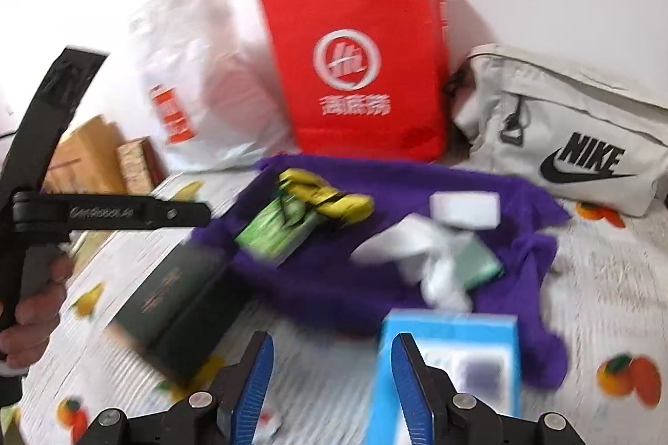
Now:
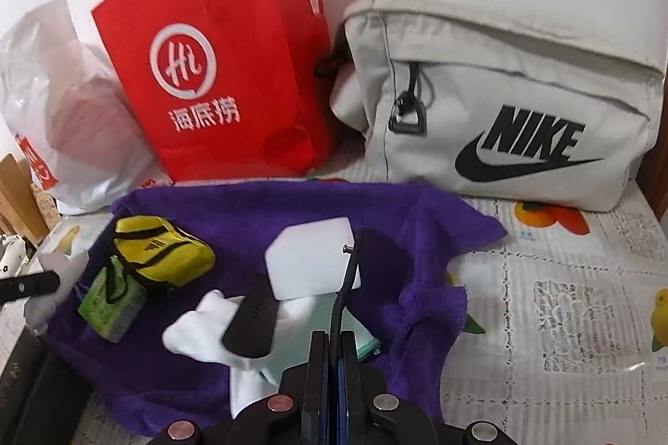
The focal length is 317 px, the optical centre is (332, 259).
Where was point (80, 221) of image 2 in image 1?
[201, 177]
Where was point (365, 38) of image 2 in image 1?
[487, 73]
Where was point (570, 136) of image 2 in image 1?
[615, 157]
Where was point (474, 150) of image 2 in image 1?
[552, 161]
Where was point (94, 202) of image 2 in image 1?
[225, 161]
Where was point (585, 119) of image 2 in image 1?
[625, 146]
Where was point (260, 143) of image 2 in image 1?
[398, 135]
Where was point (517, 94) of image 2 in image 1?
[583, 125]
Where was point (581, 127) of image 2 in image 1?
[622, 151]
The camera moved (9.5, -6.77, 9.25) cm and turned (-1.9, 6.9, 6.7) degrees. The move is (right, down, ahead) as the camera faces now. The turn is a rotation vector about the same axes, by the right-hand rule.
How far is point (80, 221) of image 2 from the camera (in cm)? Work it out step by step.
Same point in image 1: (201, 177)
Lens distortion: too large to triangulate
Depth by eye ≈ 38.3 cm
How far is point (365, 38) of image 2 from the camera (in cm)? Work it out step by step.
Same point in image 1: (487, 73)
Lens distortion: too large to triangulate
Depth by eye ≈ 22.1 cm
